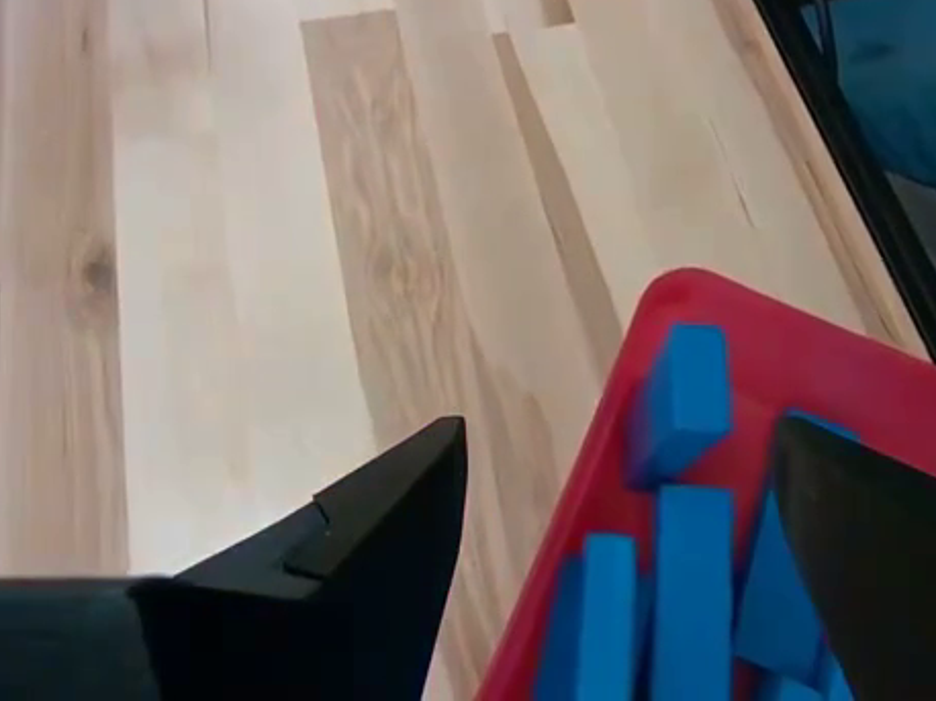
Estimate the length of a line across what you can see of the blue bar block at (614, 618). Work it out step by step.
Physical size ~ 1.5 cm
Opposite edges: (580, 616), (636, 620)
Apparent size = sqrt((636 - 580)**2 + (620 - 616)**2) = 56 px
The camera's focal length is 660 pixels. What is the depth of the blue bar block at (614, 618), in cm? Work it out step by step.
Distance = focal length * physical size / apparent size = 660 * 1.5 / 56 = 17.7 cm
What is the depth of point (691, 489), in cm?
21.8
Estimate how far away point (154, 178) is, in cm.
28.3
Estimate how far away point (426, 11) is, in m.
0.33
